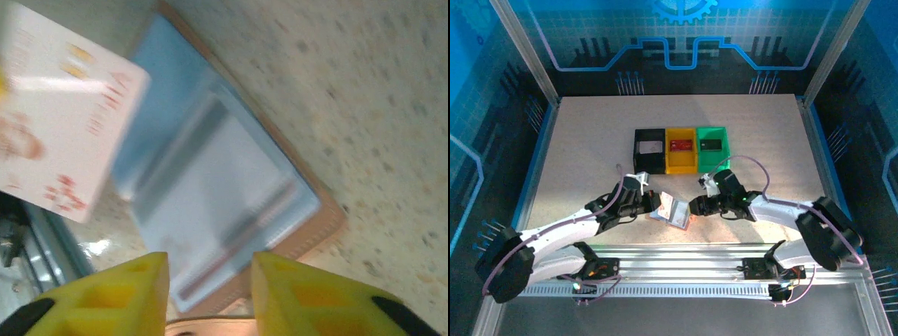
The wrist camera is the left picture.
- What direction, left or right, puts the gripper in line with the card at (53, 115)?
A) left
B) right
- A
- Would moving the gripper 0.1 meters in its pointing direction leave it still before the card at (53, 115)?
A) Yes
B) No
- B
